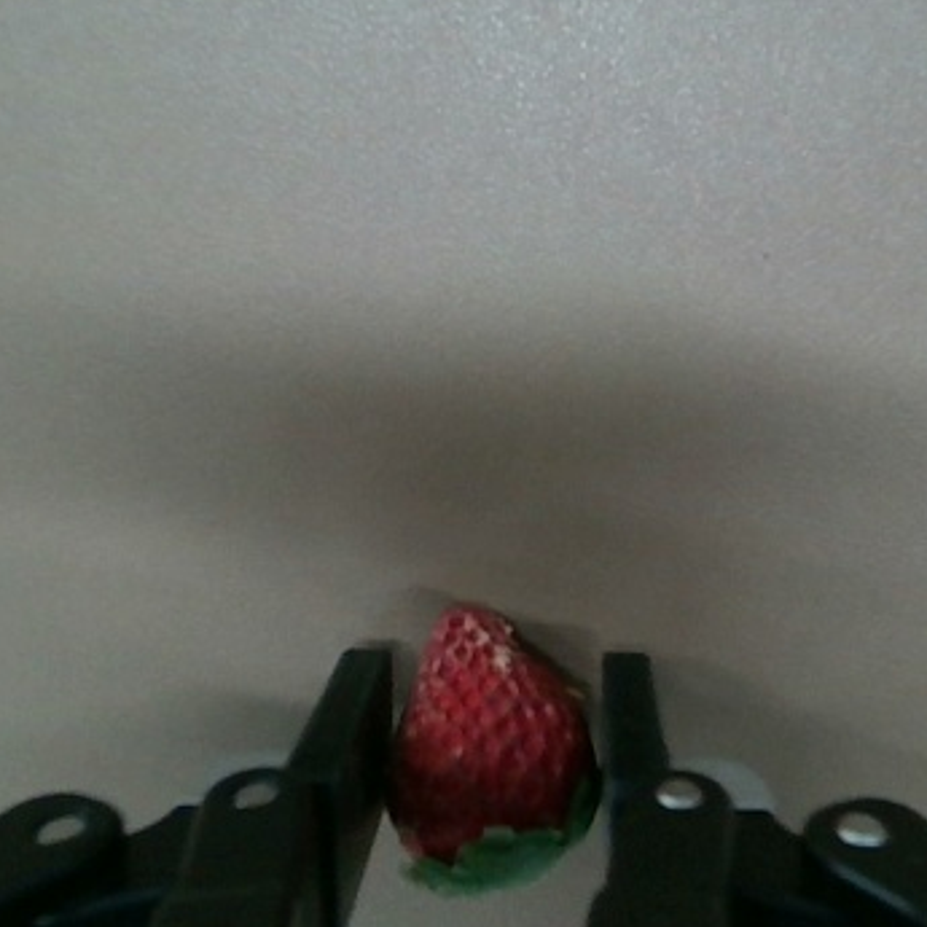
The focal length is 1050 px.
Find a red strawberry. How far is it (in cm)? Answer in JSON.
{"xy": [490, 793], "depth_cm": 13.6}
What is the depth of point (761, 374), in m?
0.151
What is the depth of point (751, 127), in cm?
14.8
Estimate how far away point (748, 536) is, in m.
0.154
